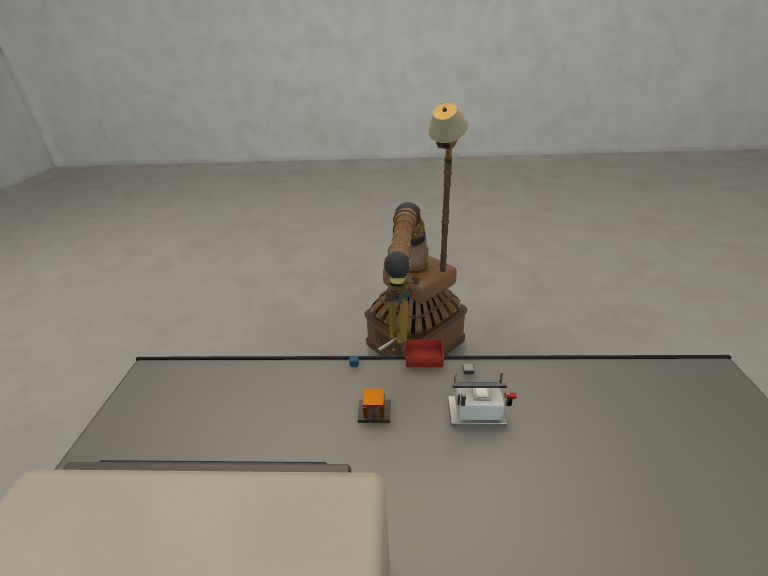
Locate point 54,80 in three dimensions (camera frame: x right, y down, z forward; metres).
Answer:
(-5.301, -3.338, 6.799)

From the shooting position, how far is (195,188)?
249.47 inches

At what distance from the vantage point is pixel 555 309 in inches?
138.25

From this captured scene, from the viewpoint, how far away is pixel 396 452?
1.45m

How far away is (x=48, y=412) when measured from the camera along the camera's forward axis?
2.76m

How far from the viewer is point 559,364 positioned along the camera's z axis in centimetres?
177.9

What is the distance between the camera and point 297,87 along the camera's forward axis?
673.7 centimetres

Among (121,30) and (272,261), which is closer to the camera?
(272,261)

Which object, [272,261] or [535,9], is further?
[535,9]

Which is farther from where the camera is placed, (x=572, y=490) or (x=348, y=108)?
(x=348, y=108)

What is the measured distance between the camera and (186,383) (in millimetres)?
1760

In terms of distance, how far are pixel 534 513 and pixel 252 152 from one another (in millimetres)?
7306

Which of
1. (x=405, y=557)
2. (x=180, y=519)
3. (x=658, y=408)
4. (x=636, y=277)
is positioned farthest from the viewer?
(x=636, y=277)

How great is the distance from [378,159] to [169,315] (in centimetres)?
471.7

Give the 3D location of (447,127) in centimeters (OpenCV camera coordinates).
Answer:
(31.9, -80.6, 212.2)

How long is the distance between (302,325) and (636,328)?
2625mm

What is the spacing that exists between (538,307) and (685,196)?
11.385 feet

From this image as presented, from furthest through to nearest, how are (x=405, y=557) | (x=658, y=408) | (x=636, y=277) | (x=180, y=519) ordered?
1. (x=636, y=277)
2. (x=658, y=408)
3. (x=405, y=557)
4. (x=180, y=519)

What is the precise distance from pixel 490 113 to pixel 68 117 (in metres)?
7.04

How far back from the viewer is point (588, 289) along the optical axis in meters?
3.74

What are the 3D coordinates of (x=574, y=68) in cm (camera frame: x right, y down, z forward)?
(291.3, -335.6, 646.2)

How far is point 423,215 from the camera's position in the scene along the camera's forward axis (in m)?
5.21

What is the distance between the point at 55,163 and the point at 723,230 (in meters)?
10.14
